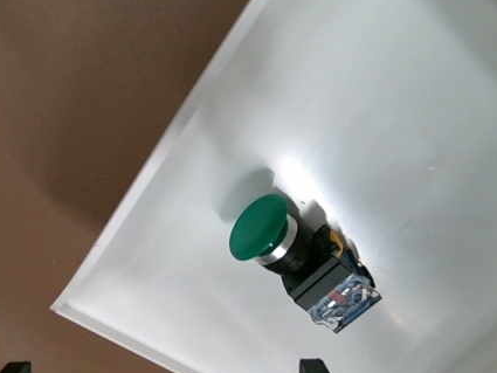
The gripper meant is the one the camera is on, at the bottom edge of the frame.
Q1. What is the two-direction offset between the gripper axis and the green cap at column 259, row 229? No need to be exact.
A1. 4 centimeters to the right, 4 centimeters up

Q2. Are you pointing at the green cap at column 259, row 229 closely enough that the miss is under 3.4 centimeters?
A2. No

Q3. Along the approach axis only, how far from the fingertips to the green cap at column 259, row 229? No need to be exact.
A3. 6 centimeters

